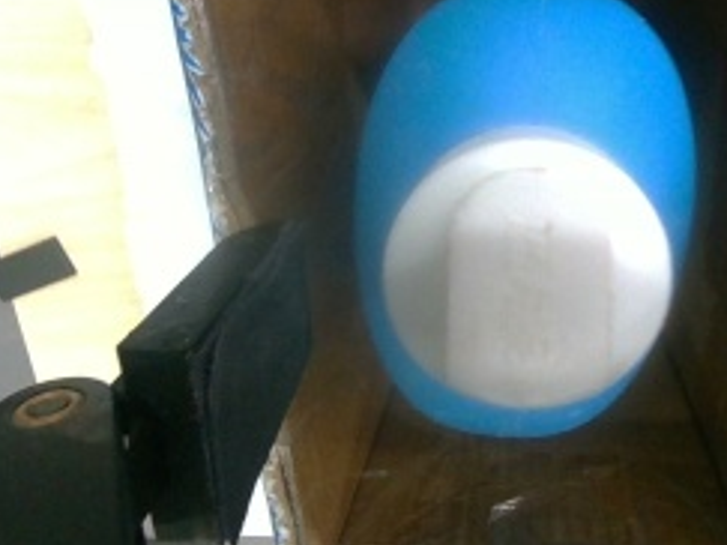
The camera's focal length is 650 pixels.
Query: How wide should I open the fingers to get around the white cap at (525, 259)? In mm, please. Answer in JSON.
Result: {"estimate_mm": 32}
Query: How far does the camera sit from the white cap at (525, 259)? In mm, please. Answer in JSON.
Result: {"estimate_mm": 67}
